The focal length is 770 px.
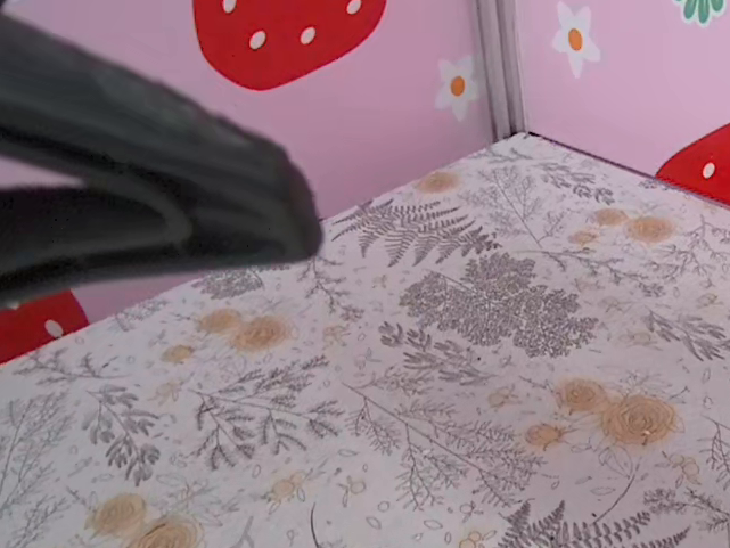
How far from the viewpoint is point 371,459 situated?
44.6 centimetres

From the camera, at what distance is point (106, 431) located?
527 mm

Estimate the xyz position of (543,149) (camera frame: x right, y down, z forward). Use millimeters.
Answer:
(177, -113, 756)

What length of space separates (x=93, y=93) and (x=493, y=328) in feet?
1.51

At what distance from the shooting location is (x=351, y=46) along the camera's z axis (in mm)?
758

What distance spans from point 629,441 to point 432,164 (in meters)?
0.48

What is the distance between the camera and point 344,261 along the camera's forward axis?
2.128ft

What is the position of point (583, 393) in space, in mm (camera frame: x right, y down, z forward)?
(132, 67, 447)

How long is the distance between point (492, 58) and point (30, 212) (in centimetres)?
76.2

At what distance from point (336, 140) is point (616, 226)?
28.4 centimetres

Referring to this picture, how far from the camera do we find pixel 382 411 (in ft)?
1.58

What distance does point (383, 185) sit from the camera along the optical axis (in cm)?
81.0

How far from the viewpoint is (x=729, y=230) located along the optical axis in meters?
0.57

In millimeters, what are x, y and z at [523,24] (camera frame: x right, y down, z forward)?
(164, -231, 798)

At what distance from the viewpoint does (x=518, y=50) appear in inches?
32.10

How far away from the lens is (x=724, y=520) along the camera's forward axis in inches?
13.43
